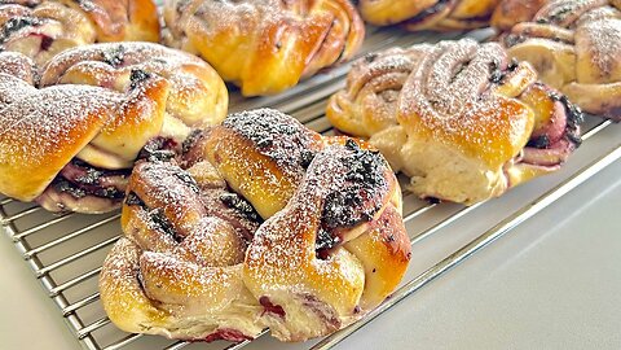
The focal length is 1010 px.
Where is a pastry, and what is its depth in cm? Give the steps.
Position in the image: (255, 236)
Edges: (102, 270), (400, 205)
Apparent size = sqrt((400 - 102)^2 + (270 - 205)^2) = 305 px
Real size: about 10.8 cm
Depth = focal length * real size / apparent size = 1010 * 10.8 / 305 = 35.8 cm
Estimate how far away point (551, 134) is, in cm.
43.0
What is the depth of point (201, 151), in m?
0.41
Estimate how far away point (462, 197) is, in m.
0.42
